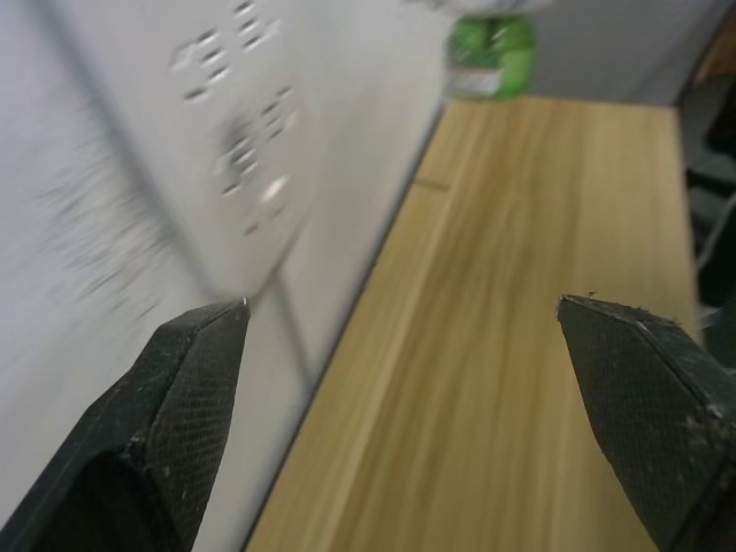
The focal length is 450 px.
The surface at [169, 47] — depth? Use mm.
Its depth is about 141 millimeters.

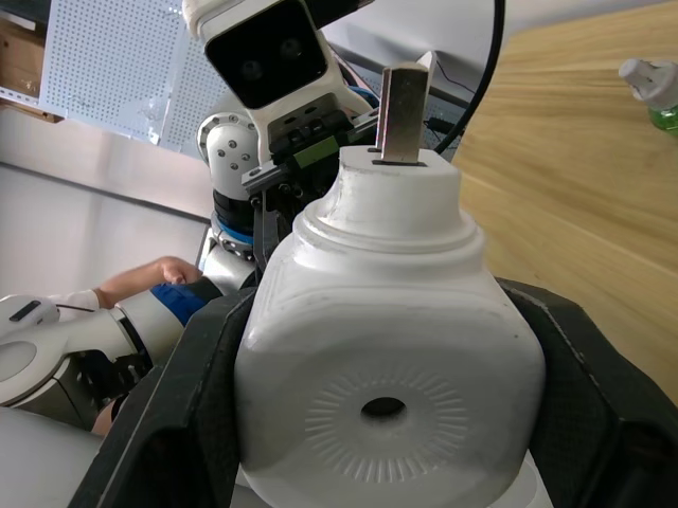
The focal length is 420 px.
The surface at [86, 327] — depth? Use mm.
Its depth is about 272 millimeters.

